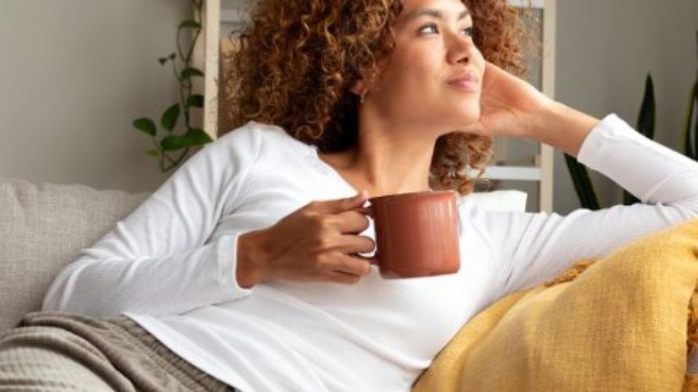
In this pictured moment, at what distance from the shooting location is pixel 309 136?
1.96 meters

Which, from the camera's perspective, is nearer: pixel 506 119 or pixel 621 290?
pixel 621 290

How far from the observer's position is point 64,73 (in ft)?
12.1

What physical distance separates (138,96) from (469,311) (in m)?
2.12

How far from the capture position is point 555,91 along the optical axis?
147 inches

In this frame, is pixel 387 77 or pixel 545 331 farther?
pixel 387 77

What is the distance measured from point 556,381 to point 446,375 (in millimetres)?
202

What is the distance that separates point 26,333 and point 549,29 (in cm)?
217

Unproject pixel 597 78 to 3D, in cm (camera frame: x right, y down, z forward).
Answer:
(70, -33, 376)

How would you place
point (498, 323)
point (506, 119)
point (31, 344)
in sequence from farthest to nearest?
point (506, 119) > point (498, 323) > point (31, 344)

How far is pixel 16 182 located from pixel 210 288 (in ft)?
1.46

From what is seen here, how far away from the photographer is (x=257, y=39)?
6.90ft

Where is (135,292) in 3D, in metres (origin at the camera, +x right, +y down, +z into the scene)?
(-0.27, 0.12, 1.64)

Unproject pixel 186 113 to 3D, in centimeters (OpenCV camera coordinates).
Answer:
(-45, -23, 365)

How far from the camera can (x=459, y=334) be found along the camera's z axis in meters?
1.73

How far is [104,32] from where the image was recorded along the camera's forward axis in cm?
369

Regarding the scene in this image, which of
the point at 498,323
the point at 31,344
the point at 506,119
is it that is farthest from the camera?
the point at 506,119

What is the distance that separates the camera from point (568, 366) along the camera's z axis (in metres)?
1.50

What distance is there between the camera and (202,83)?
3583mm

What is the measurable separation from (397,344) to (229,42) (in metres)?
1.11

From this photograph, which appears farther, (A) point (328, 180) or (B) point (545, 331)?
(A) point (328, 180)

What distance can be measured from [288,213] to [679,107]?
2245mm

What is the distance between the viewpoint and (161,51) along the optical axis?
12.2 feet
